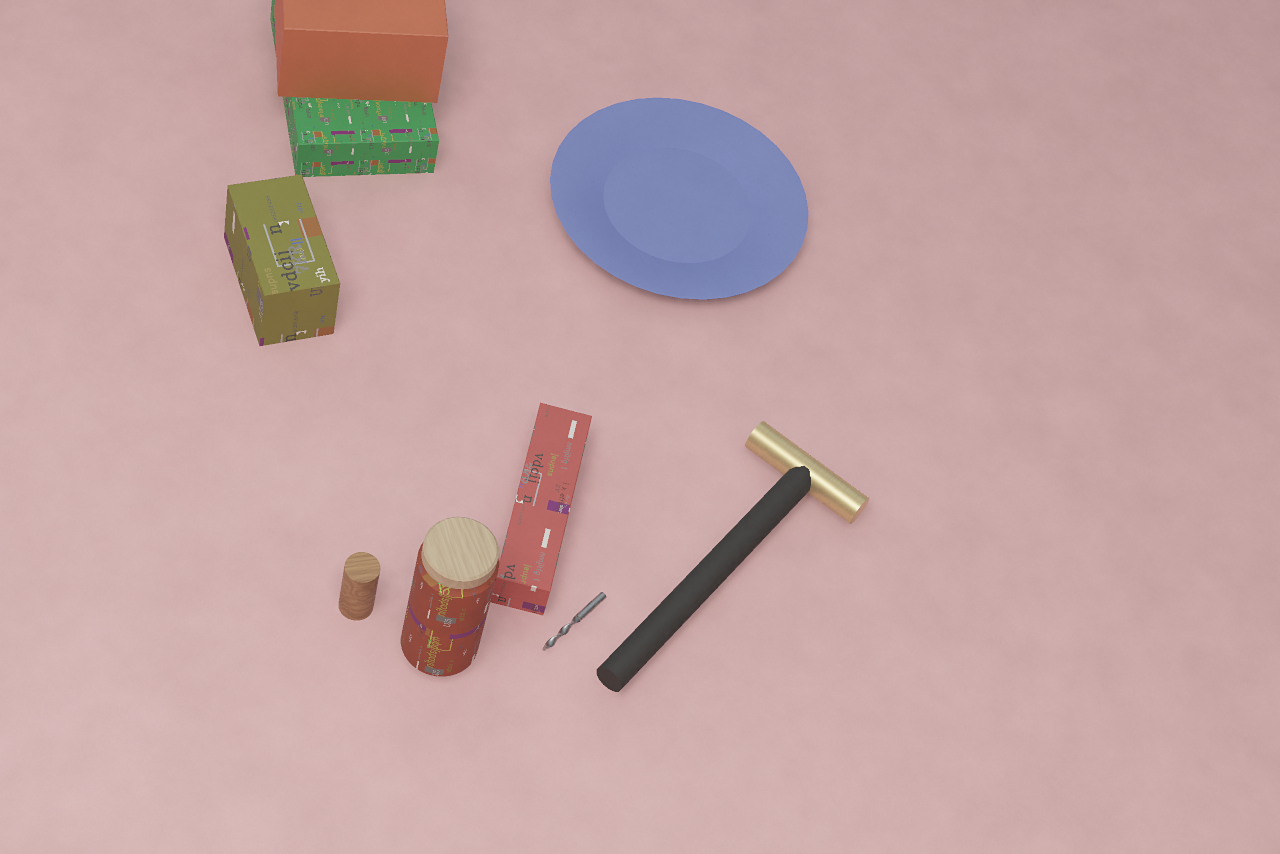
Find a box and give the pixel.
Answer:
[541,509]

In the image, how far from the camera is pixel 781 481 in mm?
1980

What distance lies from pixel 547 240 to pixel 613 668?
444 mm

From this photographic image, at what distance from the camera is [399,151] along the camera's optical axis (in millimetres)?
2100

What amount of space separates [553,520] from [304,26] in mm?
483

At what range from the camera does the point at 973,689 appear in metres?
1.92

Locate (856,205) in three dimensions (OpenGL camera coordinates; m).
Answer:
(0.198, 0.203, -2.205)

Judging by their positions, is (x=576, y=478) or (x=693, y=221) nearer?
(x=576, y=478)

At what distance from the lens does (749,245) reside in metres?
2.14

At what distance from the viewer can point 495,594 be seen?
6.159 ft

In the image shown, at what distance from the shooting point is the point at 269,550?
1.88 m

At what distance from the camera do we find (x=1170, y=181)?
2298 millimetres

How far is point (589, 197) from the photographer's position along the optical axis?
213.9 centimetres

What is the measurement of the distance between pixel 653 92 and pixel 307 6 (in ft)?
1.17

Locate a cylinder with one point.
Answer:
[359,586]

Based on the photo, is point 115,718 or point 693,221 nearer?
point 115,718

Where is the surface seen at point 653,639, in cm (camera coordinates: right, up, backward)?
(1.0, -16.5, -186.8)

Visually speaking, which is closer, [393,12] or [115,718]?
[115,718]

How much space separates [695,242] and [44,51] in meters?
0.60
